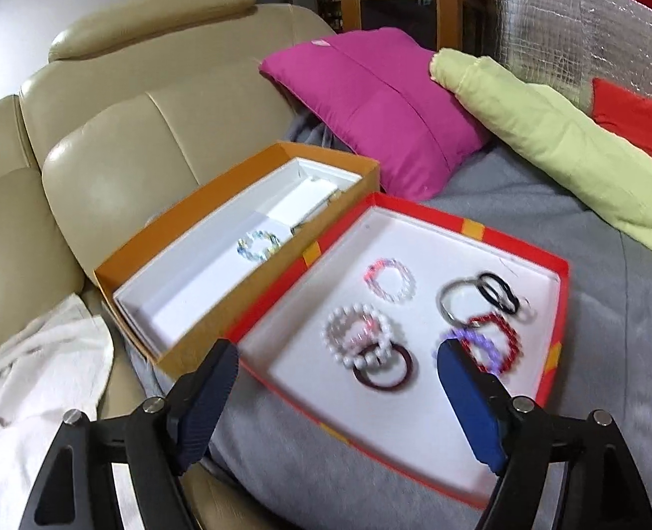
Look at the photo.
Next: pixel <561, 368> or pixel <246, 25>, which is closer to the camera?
Pixel <561, 368>
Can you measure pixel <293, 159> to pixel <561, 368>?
44.6 cm
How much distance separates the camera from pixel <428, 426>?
20.3 cm
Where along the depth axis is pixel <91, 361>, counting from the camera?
29.5 cm
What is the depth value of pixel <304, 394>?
24.2 cm
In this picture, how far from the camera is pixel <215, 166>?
45.2 cm
